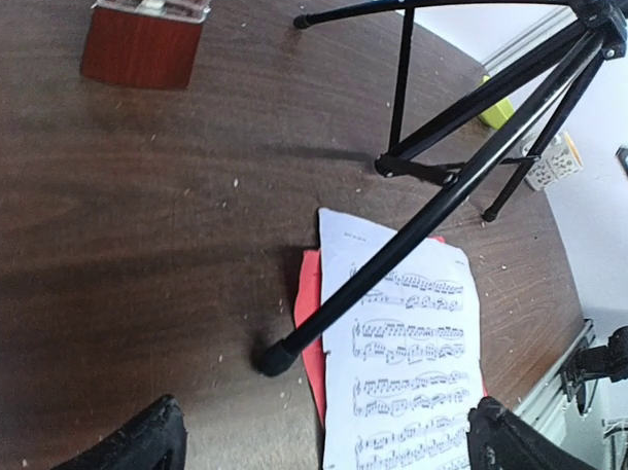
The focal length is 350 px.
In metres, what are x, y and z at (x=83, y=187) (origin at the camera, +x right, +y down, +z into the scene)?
(-0.149, -0.031, 0.190)

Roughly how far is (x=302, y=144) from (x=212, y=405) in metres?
0.224

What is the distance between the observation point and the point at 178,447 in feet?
0.284

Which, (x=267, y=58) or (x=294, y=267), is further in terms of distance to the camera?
(x=267, y=58)

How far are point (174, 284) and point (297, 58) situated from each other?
275 mm

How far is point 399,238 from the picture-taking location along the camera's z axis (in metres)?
0.179

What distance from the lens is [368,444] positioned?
9.10 inches

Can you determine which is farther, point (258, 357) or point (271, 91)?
point (271, 91)

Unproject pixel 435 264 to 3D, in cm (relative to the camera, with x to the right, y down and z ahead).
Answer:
(12.7, 3.1, 34.5)

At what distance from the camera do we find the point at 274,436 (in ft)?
0.658

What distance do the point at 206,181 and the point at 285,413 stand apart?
171 mm

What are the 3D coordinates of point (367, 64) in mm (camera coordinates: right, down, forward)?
(70, -229, 422)

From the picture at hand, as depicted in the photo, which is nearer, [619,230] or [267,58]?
[267,58]

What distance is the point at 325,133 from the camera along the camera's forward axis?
32.7cm

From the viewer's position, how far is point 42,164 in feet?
0.580

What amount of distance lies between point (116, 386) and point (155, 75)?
0.220 metres

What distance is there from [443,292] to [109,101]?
350 mm

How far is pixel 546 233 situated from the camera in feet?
1.948

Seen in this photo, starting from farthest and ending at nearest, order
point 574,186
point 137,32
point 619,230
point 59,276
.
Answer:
point 574,186 > point 619,230 > point 137,32 > point 59,276

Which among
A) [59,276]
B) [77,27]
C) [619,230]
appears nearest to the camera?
[59,276]

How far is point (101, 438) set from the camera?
0.146 metres

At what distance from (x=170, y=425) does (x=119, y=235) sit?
147mm

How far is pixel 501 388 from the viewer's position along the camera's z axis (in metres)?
0.346
